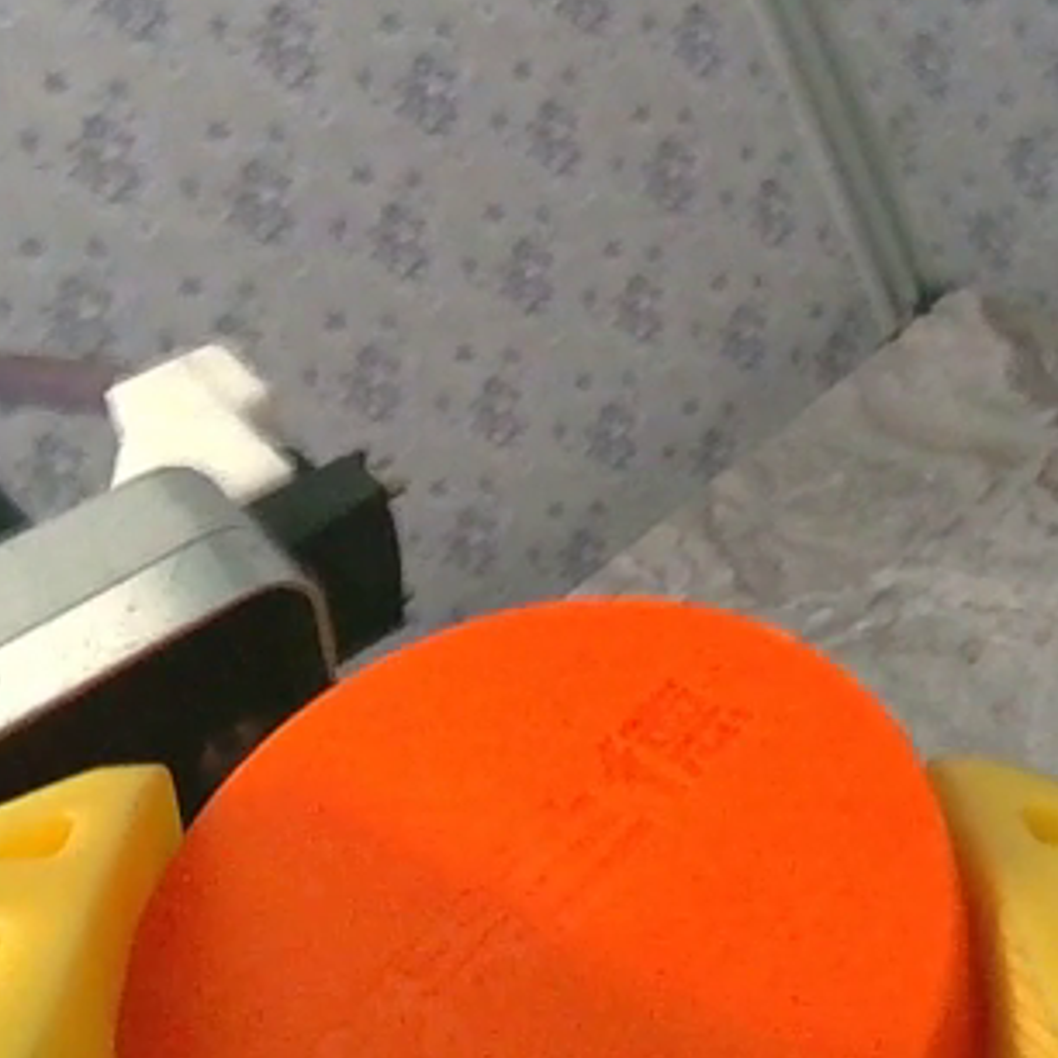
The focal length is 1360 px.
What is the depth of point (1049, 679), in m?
0.609
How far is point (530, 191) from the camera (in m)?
0.828
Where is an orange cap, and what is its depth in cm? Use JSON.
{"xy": [589, 883], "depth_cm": 7.7}
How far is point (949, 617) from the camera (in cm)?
66.9
